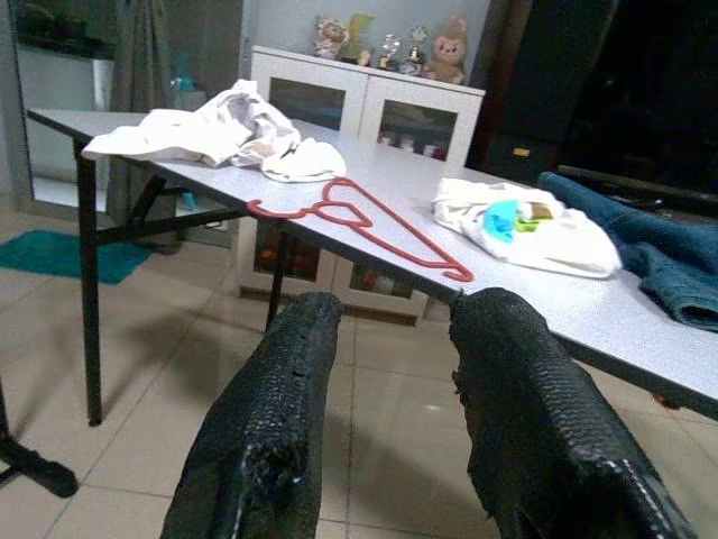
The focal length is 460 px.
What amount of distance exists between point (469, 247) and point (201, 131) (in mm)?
469

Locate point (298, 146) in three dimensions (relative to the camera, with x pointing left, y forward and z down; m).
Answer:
(0.098, 0.762, -0.192)

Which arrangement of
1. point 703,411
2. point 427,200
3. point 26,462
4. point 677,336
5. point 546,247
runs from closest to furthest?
1. point 703,411
2. point 677,336
3. point 546,247
4. point 427,200
5. point 26,462

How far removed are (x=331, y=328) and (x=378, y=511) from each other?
113.3 centimetres

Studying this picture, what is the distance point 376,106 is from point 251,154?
3.060 feet

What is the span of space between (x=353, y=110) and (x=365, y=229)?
3.619 ft

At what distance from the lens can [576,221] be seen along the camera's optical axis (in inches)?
21.68

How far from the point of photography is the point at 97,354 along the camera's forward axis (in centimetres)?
105.1

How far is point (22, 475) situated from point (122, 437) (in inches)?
7.82

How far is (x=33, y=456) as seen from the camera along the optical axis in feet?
3.240

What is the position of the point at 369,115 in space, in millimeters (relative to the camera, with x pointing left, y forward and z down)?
(-41, 1544, -497)

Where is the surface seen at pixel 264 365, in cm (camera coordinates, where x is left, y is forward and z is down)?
(1.4, 7.0, 1.6)

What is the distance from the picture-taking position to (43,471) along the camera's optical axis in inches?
37.87

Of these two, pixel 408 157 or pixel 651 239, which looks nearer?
pixel 651 239

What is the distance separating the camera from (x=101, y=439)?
1.103m

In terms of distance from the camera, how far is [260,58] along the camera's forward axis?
1471mm

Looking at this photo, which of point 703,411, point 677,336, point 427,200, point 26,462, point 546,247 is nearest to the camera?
point 703,411

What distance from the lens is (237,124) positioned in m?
0.760

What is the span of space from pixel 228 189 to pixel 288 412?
0.562 meters

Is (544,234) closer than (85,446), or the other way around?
(544,234)

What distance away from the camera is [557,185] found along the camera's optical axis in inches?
25.39

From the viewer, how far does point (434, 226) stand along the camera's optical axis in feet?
2.010

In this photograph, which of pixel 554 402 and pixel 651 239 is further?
pixel 651 239
